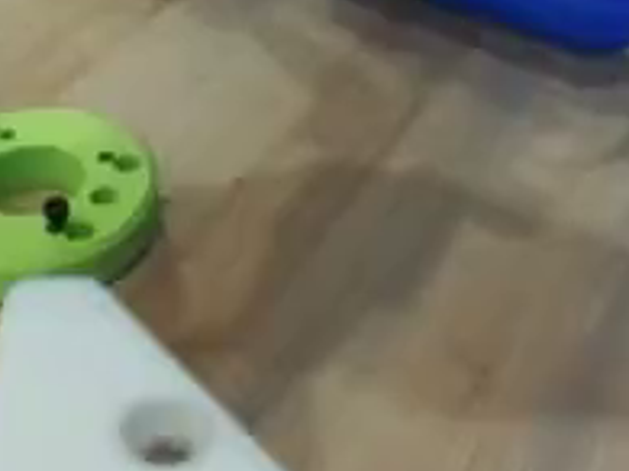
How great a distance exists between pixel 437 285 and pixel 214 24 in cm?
19.0

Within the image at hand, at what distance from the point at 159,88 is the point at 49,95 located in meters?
0.045

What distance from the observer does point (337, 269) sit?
416 millimetres

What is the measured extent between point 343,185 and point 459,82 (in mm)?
89

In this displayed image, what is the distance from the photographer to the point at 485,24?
0.541 meters

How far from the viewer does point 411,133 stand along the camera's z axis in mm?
476

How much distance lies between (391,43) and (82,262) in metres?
0.200

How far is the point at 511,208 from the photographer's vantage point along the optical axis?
17.44 inches

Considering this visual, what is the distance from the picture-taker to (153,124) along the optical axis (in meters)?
0.476

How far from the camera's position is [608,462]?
358 millimetres

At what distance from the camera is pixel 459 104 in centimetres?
49.2

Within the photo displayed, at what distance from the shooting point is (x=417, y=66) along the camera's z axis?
20.16 inches

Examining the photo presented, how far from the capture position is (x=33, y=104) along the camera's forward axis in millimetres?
483

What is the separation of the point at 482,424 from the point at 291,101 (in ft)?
0.588

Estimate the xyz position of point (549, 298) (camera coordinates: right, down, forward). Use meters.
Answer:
(0.081, 0.021, 0.408)

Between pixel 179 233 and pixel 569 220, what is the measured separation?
0.475 feet

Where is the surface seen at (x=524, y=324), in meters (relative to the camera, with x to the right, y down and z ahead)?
(0.071, 0.030, 0.399)

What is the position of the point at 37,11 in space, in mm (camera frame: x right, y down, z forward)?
(-128, -104, 537)
